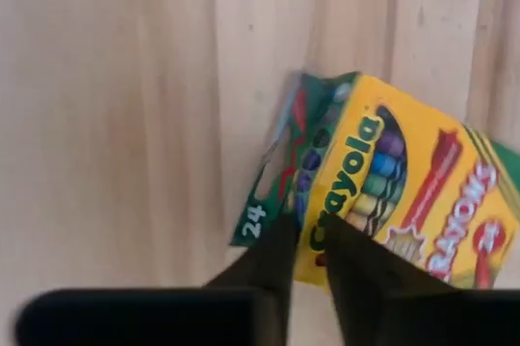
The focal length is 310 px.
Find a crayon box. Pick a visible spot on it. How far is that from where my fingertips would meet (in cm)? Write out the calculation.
Where the fingertips would meet: at (309, 230), depth: about 11.0 cm
Crayon box: at (392, 167), depth: about 9.9 cm
Forward = object depth - fingertip depth = 9.9 - 11.0 = -1.1 cm
Right of the fingertips: about 2.5 cm
Down from the fingertips: about -2.2 cm
Distance = sqrt(forward^2 + right^2 + down^2) = sqrt((-1.1)^2 + 2.5^2 + (-2.2)^2) = 3.5 cm
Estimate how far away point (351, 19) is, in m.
0.112
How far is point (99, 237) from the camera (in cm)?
10.2
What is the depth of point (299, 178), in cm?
10.2
